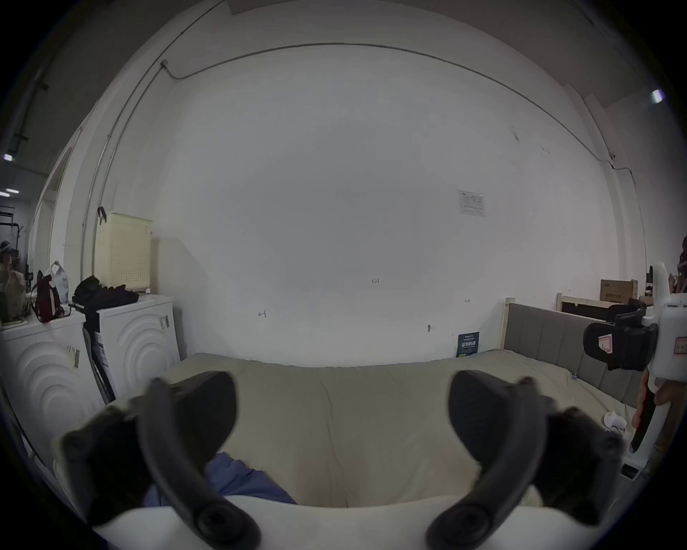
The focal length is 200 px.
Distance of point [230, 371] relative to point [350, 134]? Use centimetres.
153.1 cm.
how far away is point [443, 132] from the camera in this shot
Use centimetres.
109.6 cm.
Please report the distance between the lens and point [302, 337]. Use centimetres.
110.4 cm.
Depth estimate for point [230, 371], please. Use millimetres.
850 mm.
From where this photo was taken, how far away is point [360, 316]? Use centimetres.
111.2 cm.
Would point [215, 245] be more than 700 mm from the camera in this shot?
Yes.
